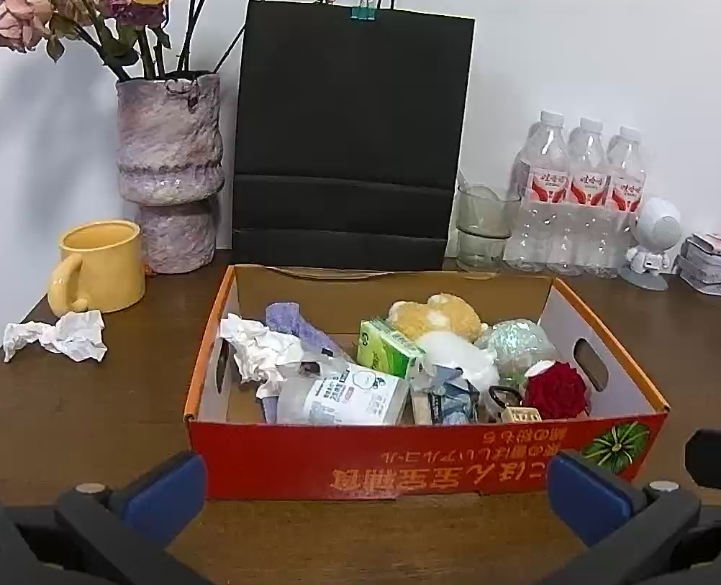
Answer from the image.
[INFO] the yellow mug located at (101, 266) observed depth: 52.4 cm
[INFO] range the plush toy located at (445, 340) to the black paper bag located at (352, 137): 27.1 cm
[INFO] the white bottle located at (342, 396) depth estimate: 37.5 cm
[INFO] nearer item, the black paper bag located at (352, 137) vs the crumpled tissue located at (259, 349): the crumpled tissue
[INFO] direct distance the purple cloth located at (302, 328)–the yellow mug located at (101, 266): 23.3 cm
[INFO] front-most of the purple cloth located at (302, 328), the point at (70, 169): the purple cloth located at (302, 328)
[INFO] the red rose located at (555, 390) vs the point at (601, 7) nearer: the red rose located at (555, 390)
